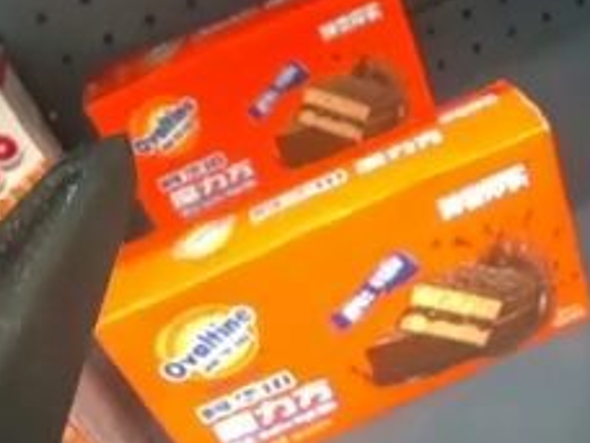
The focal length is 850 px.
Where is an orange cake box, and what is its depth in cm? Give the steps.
Location: (337, 299)
Edges: (132, 384), (566, 194)
Size in pixels = sqrt((566 - 132)^2 + (384 - 194)^2) = 474 px
Actual size ≈ 17.3 cm
Distance from the camera = focal length * actual size / size in pixels = 850 * 17.3 / 474 = 31.0 cm
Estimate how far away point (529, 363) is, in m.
0.350
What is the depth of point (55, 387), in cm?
9.7
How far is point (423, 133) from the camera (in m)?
0.314
